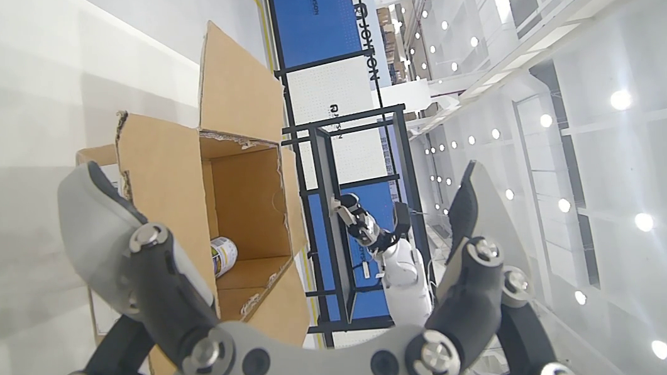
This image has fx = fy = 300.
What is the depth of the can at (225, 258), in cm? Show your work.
Physical span ≈ 5.9 cm
Edge pixels: (222, 237), (227, 271)
Span in the image = sqrt((227 - 222)^2 + (271 - 237)^2) = 34 px
Depth = focal length * physical span / span in the image = 300 * 5.9 / 34 = 52.1 cm
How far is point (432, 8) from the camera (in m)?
5.693
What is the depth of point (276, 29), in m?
3.533
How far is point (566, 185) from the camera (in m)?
4.219
